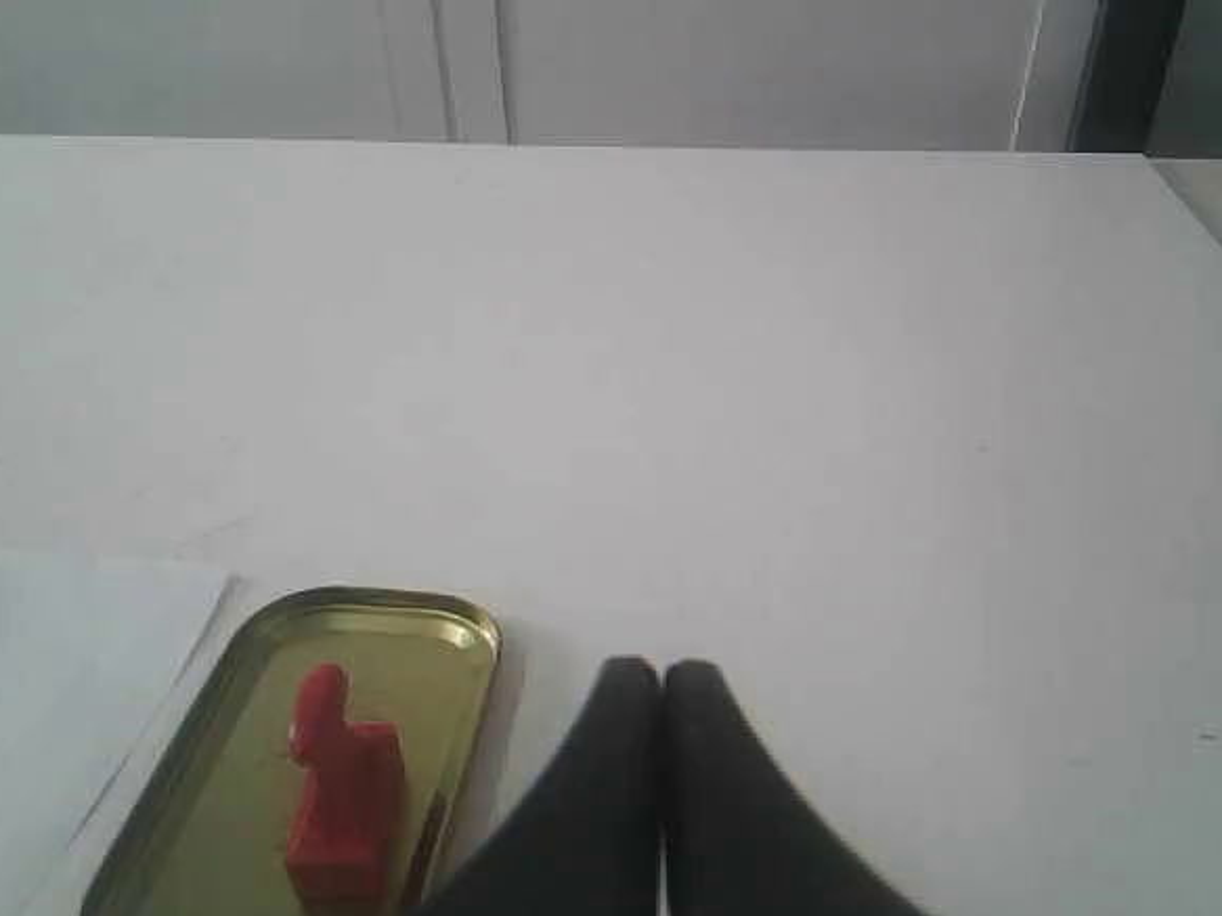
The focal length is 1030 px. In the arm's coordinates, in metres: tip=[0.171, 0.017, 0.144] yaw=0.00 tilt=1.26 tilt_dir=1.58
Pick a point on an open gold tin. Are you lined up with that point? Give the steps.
Open gold tin: pixel (437, 627)
Where the gripper would land if lowered vertically: below the image
Gap right in the image ≈ -0.077 m
Gap up in the image ≈ 0.165 m
Image right, in the arm's axes = (cos(yaw), sin(yaw)) = (cos(0.00), sin(0.00)) = (1.000, 0.000)
Image up, in the arm's axes = (-sin(yaw), cos(yaw)) = (0.000, 1.000)
Move = gap right × image right + gap up × image up = -0.077 × (1.000, 0.000) + 0.165 × (0.000, 1.000) = (-0.077, 0.165) m
New position = tip + move = (0.171, 0.017) + (-0.077, 0.165) = (0.094, 0.182) m
Length of the move = √((-0.077)² + 0.165²) = 0.182 m
Lined up (within 0.02 m)? 0.182 ≥ 0.02, so no
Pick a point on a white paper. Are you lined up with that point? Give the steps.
White paper: pixel (82, 671)
Where the gripper would land if lowered vertically: below the image
Gap right in the image ≈ -0.188 m
Gap up in the image ≈ 0.149 m
Image right, in the arm's axes = (cos(yaw), sin(yaw)) = (cos(0.00), sin(0.00)) = (1.000, 0.000)
Image up, in the arm's axes = (-sin(yaw), cos(yaw)) = (0.000, 1.000)
Move = gap right × image right + gap up × image up = -0.188 × (1.000, 0.000) + 0.149 × (0.000, 1.000) = (-0.188, 0.149) m
New position = tip + move = (0.171, 0.017) + (-0.188, 0.149) = (-0.017, 0.166) m
Length of the move = √((-0.188)² + 0.149²) = 0.240 m
Lined up (within 0.02 m)? 0.240 ≥ 0.02, so no
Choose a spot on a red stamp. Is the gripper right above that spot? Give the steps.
Red stamp: pixel (340, 787)
Where the gripper would land if lowered vertically: below the image
Gap right in the image ≈ -0.088 m
Gap up in the image ≈ 0.091 m
Image right, in the arm's axes = (cos(yaw), sin(yaw)) = (cos(0.00), sin(0.00)) = (1.000, 0.000)
Image up, in the arm's axes = (-sin(yaw), cos(yaw)) = (0.000, 1.000)
Move = gap right × image right + gap up × image up = -0.088 × (1.000, 0.000) + 0.091 × (0.000, 1.000) = (-0.088, 0.091) m
New position = tip + move = (0.171, 0.017) + (-0.088, 0.091) = (0.083, 0.108) m
Length of the move = √((-0.088)² + 0.091²) = 0.127 m
Lined up (within 0.02 m)? 0.127 ≥ 0.02, so no
